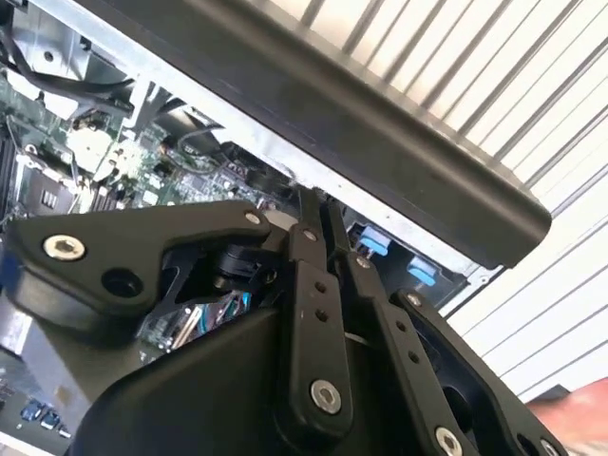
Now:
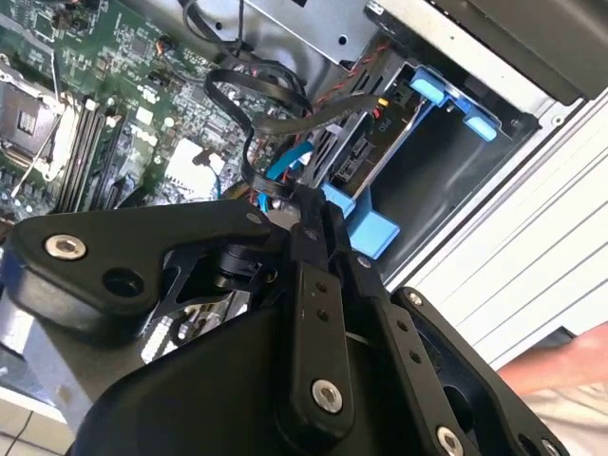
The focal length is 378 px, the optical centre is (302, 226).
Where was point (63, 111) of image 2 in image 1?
[80, 191]
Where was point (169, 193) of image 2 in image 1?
hidden
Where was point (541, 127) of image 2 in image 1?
[469, 283]
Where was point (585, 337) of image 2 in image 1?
[579, 393]
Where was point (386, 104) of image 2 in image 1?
hidden
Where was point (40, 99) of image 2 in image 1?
[61, 182]
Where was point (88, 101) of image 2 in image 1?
[101, 188]
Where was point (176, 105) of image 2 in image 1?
[178, 191]
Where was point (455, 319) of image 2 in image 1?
hidden
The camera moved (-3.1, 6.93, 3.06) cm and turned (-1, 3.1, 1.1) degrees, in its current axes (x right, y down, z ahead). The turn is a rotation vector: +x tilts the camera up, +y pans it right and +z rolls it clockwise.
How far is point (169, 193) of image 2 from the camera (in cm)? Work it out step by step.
In image 1: hidden, so can't triangulate
Depth by eye ≈ 37.7 cm
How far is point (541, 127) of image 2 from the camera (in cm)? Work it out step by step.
In image 1: (469, 283)
Lens distortion: small
Corrected for the turn = (469, 283) rotated by (1, -3.1, -1.1) degrees = (446, 272)
Parallax in y = 272 - 127 = 145 px
Pixels from centre = 272 - 226 = 46 px
Depth = (focal length · move down - pixels from centre · move ahead) / parallax = (378 · 6.93 - 46 · 3.06) / 145 = (2619.54 - 140.76) / 145 = 2478.78 / 145 = 17.1 cm
